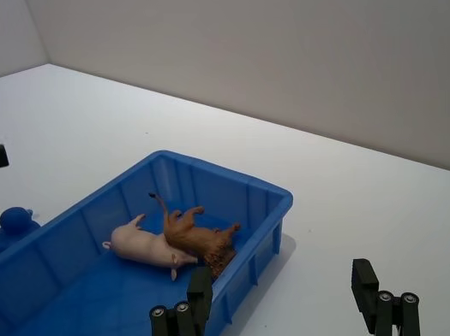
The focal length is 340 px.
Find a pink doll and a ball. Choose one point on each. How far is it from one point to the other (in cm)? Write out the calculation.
Pink doll: at (144, 244), depth ≈ 33.6 cm
Ball: at (15, 219), depth ≈ 35.2 cm
Gap across the image ≈ 14.4 cm
Depth gap = 35.2 - 33.6 = 1.6 cm
Distance = √(gap across the image² + depth gap²) = √(14.4² + 1.6²) = 14.5 cm
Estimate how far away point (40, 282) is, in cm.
30.2
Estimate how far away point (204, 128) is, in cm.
58.7
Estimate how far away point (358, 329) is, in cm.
30.2
